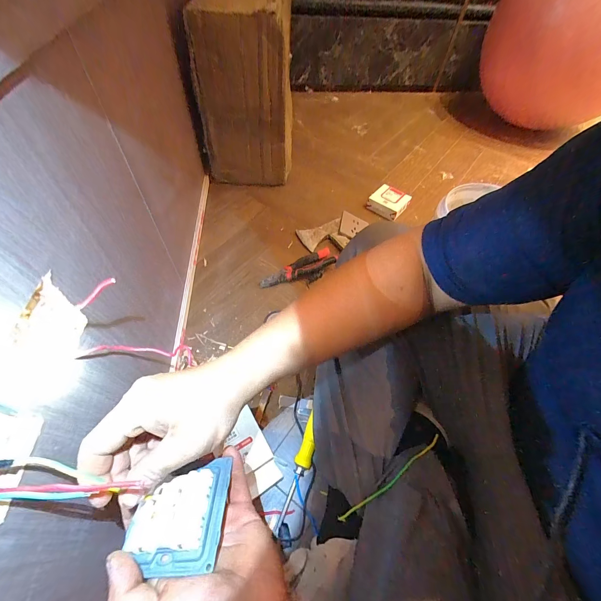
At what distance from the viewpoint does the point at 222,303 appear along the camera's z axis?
2.062 feet

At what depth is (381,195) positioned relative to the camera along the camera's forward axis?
75.9 centimetres

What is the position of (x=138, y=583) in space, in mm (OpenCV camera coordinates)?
(-111, 195, 201)

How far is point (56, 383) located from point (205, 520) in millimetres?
182

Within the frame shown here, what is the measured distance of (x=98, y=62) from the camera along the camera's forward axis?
1.969ft

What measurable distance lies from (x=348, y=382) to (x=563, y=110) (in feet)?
3.778

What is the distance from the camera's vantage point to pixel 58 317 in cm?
28.2

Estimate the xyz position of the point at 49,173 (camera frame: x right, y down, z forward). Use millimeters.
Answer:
(-225, -113, 262)

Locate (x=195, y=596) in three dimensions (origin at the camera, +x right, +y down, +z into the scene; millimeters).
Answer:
(-68, 193, 190)

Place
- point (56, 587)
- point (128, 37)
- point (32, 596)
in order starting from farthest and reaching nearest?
point (128, 37), point (56, 587), point (32, 596)

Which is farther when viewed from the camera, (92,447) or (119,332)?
(119,332)

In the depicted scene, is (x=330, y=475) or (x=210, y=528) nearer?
(x=210, y=528)

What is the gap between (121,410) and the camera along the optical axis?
0.222 metres

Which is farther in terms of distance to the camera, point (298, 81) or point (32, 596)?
point (298, 81)

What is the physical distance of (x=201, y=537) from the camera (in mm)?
222

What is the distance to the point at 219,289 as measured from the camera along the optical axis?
0.645 m

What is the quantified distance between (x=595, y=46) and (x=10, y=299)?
139.3 centimetres

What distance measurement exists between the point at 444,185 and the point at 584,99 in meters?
0.548

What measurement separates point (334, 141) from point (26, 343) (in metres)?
0.810

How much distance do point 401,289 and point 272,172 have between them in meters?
0.703

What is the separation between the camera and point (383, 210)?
760 millimetres

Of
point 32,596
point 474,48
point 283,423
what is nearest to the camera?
point 32,596

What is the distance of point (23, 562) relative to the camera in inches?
8.74
